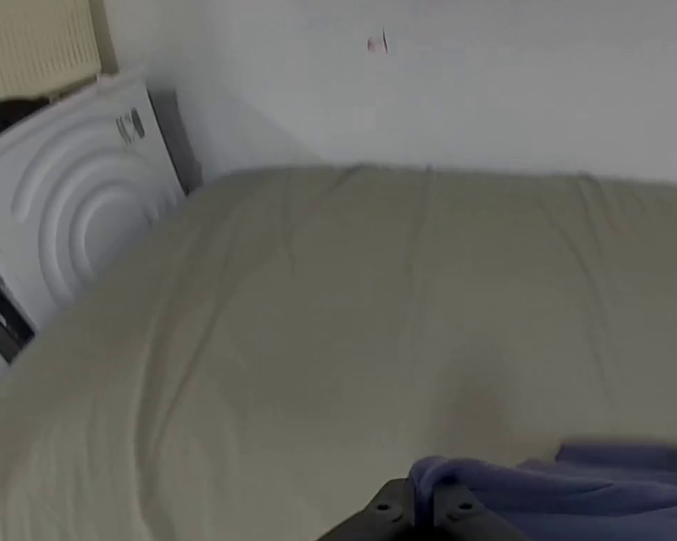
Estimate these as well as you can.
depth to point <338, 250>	52 cm.
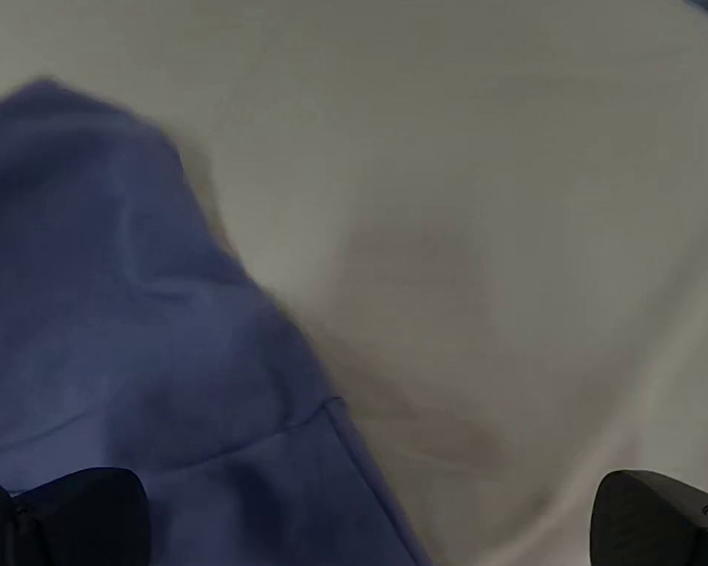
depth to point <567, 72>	16 cm.
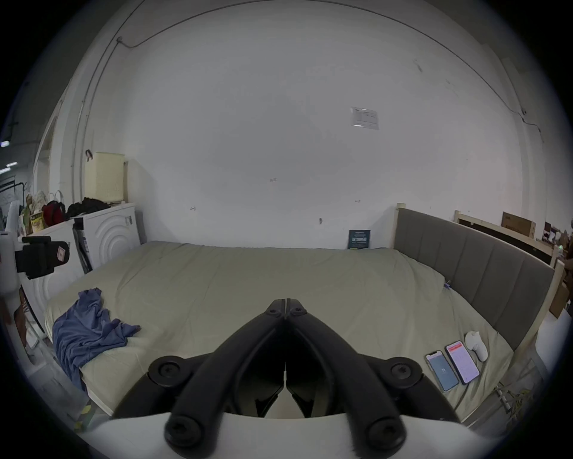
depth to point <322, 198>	117 cm.
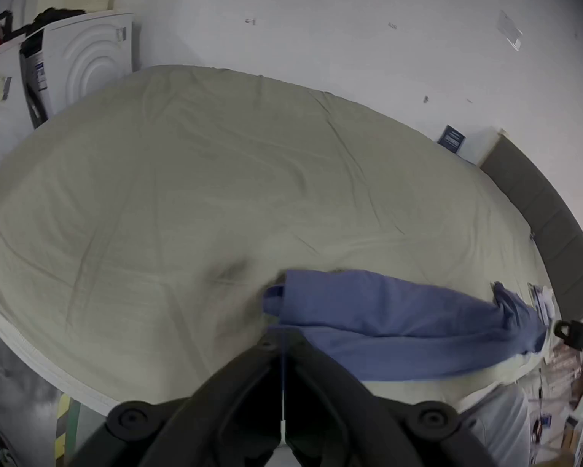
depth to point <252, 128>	43 cm.
